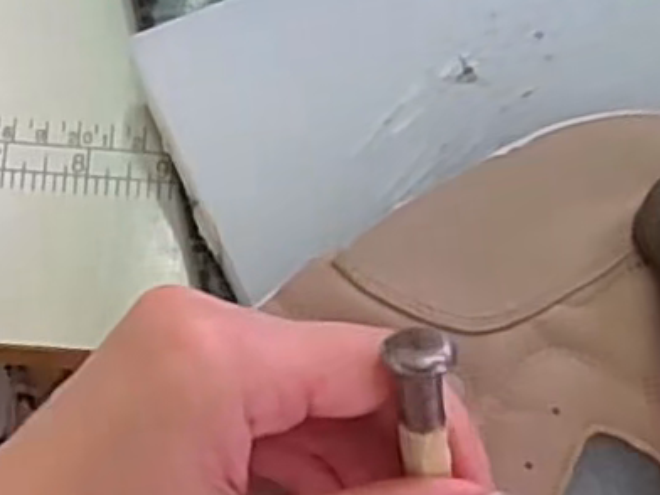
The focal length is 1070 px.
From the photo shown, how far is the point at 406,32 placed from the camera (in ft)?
0.98

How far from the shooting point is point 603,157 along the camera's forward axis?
0.964 feet

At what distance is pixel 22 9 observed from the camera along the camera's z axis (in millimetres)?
323

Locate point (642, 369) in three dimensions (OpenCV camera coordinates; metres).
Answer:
(0.075, 0.030, 0.281)

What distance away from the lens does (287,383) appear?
208mm

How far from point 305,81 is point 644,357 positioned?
0.362ft

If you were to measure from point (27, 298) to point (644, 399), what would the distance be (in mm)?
166

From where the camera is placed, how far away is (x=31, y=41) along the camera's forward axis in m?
0.32

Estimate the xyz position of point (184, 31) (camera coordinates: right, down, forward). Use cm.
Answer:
(-4.0, -5.9, 29.0)

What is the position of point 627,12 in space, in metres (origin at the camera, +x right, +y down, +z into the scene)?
(0.080, -0.065, 0.316)

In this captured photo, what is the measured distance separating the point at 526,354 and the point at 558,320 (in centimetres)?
1.3

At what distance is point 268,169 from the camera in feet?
0.94

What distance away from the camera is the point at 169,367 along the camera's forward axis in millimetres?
204

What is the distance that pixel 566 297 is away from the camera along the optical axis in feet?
0.93

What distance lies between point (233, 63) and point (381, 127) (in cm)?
4.3

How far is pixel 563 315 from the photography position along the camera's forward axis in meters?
0.28
